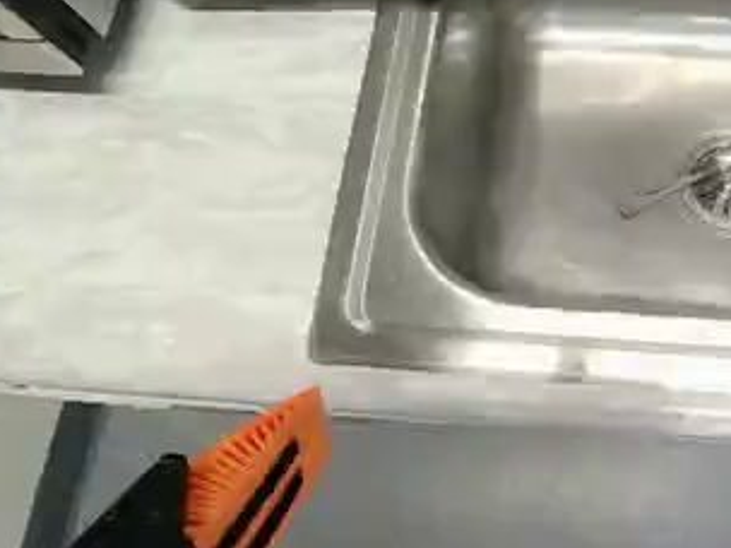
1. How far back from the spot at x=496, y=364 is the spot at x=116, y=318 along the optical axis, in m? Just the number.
0.085
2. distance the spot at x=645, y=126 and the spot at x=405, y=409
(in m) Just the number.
0.411
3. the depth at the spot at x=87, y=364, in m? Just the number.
0.415
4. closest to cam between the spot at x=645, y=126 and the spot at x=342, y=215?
spot at x=342, y=215
